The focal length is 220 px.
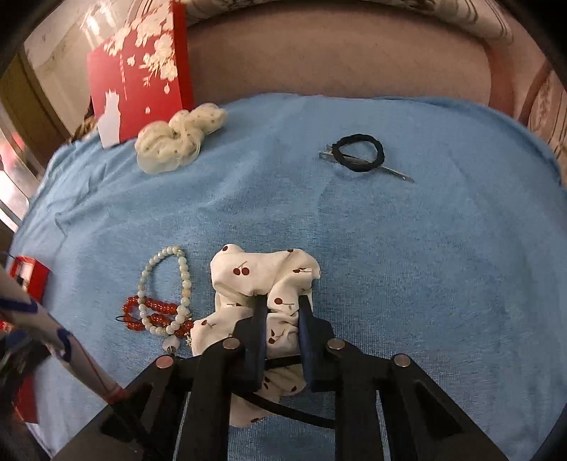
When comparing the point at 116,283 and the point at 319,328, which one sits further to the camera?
the point at 116,283

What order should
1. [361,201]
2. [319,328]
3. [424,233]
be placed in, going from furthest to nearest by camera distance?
[361,201], [424,233], [319,328]

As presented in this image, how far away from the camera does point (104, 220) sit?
194 mm

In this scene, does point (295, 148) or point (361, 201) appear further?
point (295, 148)

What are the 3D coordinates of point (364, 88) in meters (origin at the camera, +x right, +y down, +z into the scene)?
(0.139, -0.256, 0.270)

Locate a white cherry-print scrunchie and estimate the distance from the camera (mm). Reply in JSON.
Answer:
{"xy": [262, 272], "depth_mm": 106}

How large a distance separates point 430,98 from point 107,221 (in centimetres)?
50.5

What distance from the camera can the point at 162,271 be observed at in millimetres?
147

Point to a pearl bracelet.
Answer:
[164, 284]

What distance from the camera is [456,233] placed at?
126 millimetres

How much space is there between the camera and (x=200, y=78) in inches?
11.61

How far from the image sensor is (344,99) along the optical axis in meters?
0.262

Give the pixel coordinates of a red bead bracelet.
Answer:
[153, 318]

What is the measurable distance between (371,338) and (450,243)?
9.2 centimetres

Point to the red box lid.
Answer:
(138,74)

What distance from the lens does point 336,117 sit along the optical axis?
0.226 metres

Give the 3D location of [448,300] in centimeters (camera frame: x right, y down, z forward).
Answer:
(11.0, 3.7, 10.7)

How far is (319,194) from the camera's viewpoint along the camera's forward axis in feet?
0.537

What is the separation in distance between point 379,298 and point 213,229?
0.408 feet

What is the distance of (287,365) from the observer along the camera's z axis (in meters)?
0.089

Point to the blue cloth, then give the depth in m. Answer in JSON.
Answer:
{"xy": [425, 248], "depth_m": 0.128}

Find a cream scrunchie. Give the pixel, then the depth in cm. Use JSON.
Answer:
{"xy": [181, 136], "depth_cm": 20.9}

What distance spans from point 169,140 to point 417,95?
385 millimetres
